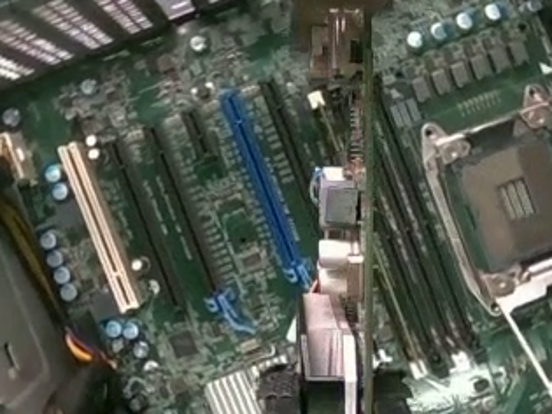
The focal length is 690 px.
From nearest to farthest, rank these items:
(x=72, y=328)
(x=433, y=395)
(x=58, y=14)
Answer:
(x=58, y=14)
(x=72, y=328)
(x=433, y=395)

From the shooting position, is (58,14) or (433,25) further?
(433,25)

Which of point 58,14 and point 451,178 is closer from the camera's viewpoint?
point 58,14

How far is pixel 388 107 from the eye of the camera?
337 mm

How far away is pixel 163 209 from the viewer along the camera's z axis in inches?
13.59

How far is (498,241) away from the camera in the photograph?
0.341 metres

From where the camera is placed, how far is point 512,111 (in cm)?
34.0

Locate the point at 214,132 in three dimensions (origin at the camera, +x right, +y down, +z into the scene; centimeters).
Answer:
(-3.0, -3.7, 34.3)

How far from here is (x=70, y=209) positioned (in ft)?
1.121

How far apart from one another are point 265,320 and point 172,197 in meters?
0.076

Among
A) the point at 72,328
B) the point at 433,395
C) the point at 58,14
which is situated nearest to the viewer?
the point at 58,14

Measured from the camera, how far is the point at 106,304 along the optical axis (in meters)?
0.344

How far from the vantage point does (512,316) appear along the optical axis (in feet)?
1.127

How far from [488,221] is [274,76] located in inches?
5.05

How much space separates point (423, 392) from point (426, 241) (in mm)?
76

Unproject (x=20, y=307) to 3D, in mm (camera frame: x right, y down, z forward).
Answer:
(-117, 46, 320)

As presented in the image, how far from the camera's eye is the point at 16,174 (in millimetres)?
323

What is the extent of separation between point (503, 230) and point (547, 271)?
2.9 cm

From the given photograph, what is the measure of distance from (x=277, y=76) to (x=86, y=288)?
142 millimetres

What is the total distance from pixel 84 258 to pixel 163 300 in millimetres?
45

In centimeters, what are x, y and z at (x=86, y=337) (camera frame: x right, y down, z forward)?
(-8.7, 6.0, 32.3)

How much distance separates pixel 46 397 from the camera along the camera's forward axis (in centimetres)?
31.1

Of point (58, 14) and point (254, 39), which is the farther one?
point (254, 39)
